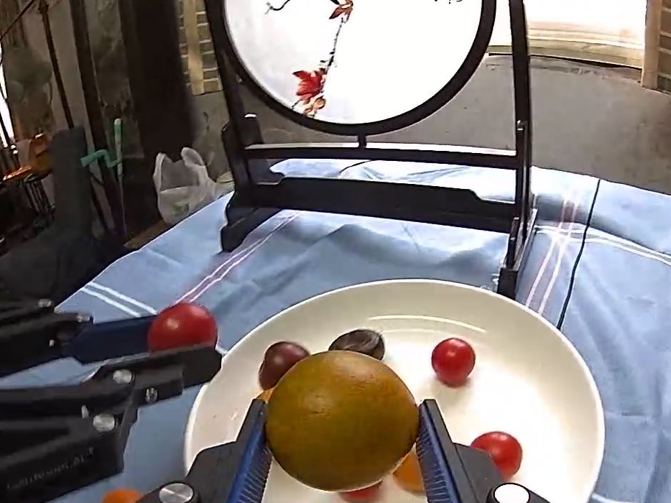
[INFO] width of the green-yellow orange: 3.8 centimeters
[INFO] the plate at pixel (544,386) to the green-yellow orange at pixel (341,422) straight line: 21.7 centimeters
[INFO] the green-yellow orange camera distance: 10.3 centimeters
